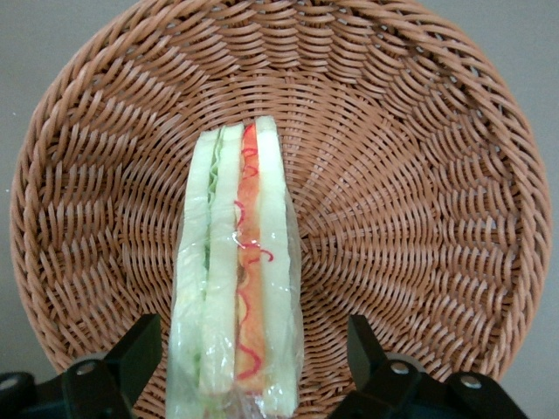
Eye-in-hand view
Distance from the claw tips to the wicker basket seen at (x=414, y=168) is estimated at 0.138 meters.
